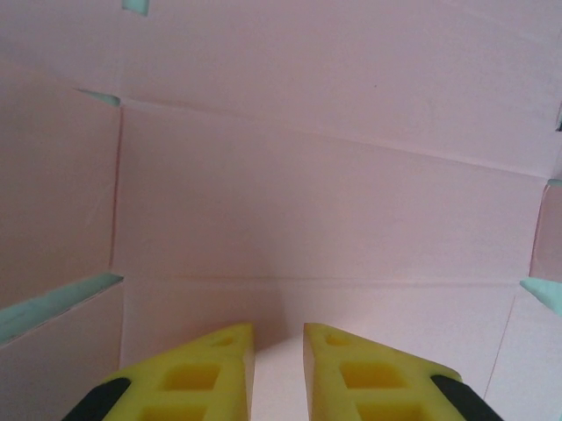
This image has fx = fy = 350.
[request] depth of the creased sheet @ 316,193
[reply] It's about 9.4 cm away.
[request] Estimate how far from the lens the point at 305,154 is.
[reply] About 9.1 cm from the camera.
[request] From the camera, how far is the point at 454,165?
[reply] Somewhere near 11.1 cm.
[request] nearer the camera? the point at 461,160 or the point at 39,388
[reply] I'd say the point at 39,388.
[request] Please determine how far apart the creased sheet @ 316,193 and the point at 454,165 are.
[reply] They're about 5.1 cm apart.
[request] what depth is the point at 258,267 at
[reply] Estimated at 9.2 cm.
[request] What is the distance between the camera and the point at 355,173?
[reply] It's roughly 9.8 cm from the lens.
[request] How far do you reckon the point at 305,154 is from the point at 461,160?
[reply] Around 5.7 cm.
